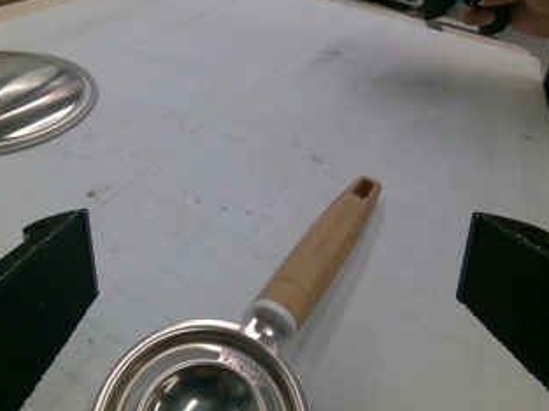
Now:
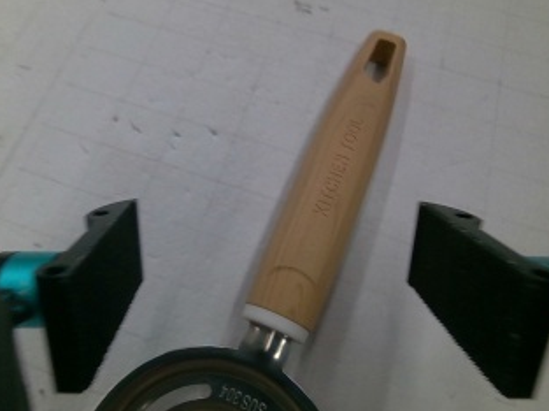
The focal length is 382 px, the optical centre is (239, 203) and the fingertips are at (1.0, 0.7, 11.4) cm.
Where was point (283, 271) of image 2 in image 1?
[285, 281]
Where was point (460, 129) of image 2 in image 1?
[417, 243]
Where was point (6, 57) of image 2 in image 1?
[124, 148]
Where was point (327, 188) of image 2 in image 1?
[320, 243]
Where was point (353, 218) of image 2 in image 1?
[336, 269]
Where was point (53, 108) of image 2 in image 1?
[146, 179]
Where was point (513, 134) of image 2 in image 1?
[454, 253]
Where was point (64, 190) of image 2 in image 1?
[141, 223]
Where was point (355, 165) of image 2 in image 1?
[340, 236]
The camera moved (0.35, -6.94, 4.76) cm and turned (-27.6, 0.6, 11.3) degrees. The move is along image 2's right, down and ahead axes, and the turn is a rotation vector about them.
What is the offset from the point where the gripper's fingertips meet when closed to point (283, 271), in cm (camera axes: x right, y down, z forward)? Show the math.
In image 1: (285, 281)
Lens distortion: small
With the camera's turn undone = (285, 281) rotated by (27.6, -0.6, -11.3) degrees = (278, 84)
Disparity in y = 84 − 271 = -187 px
Pixels from centre = 84 − 203 = -119 px
Depth = (focal length × move down − pixels from centre × move ahead) / disparity = (382 × (-6.94) − (-119) × 4.76) / (-187) = (-2651.08 − (-566.44)) / (-187) = -2084.64 / (-187) = 11.1 cm
Right of the camera = (x − centre x) × depth / focal length = (283 − 239) × 11.1 / 382 = 1.3 cm
Down from the camera = (y − centre y) × depth / focal length = (271 − 203) × 11.1 / 382 = 2.0 cm
From the fingertips = (right, down, depth) − fingertips = (1.3, 2.0, 11.1) − (1.0, 0.7, 11.4) = (0.3, 1.3, -0.3) cm
Is that point where the fingertips would close? maybe
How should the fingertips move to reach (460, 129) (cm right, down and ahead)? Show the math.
In image 1: (417, 243)
Lens distortion: small
With the camera's turn undone = (417, 243) rotated by (27.6, -0.6, -11.3) degrees = (414, 13)
Disparity in y = 13 − 129 = -116 px
Pixels from centre = 13 − 203 = -190 px
Depth = (focal length × move down − pixels from centre × move ahead) / disparity = (382 × (-6.94) − (-190) × 4.76) / (-116) = (-2651.08 − (-904.4)) / (-116) = -1746.68 / (-116) = 15.1 cm
Right of the camera = (x − centre x) × depth / focal length = (460 − 239) × 15.1 / 382 = 8.7 cm
Down from the camera = (y − centre y) × depth / focal length = (129 − 203) × 15.1 / 382 = -2.9 cm
From the fingertips = (right, down, depth) − fingertips = (8.7, -2.9, 15.1) − (1.0, 0.7, 11.4) = (7.7, -3.6, 3.7) cm
Is that point where the fingertips would close? no
